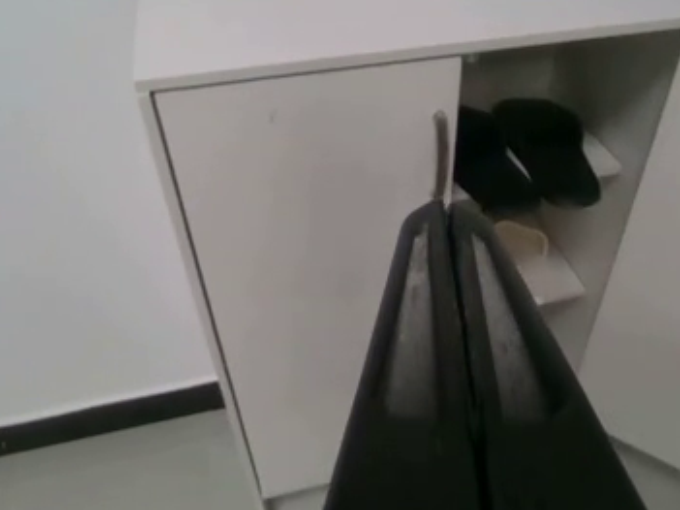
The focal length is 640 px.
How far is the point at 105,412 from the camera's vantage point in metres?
1.247

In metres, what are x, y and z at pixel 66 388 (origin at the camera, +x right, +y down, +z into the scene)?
(-0.497, 0.244, 1.204)

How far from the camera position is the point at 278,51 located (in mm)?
554

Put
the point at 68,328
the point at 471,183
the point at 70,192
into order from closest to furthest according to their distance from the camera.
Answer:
1. the point at 471,183
2. the point at 70,192
3. the point at 68,328

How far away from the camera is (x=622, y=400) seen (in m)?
0.998

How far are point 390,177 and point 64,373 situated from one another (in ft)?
2.663

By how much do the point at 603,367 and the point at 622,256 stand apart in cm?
23.1

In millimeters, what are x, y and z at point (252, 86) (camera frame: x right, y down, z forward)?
(-73, -144, 547)

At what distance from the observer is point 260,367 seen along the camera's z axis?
79.2 cm

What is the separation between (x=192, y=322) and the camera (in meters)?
1.154

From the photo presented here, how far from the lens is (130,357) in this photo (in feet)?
3.893

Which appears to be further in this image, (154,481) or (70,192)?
(154,481)

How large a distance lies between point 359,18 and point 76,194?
0.540 meters

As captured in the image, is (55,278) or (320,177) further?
(55,278)

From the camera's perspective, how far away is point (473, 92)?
96.6cm

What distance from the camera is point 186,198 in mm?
603

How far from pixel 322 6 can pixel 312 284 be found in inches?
11.55

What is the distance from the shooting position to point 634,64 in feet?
2.491

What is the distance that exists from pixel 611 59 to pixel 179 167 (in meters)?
0.579

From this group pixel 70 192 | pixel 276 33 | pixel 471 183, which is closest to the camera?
pixel 276 33

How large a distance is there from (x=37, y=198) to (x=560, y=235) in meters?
0.805

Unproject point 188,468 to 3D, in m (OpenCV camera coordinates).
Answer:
(-0.285, 0.406, 1.235)

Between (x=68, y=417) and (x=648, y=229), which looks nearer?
(x=648, y=229)
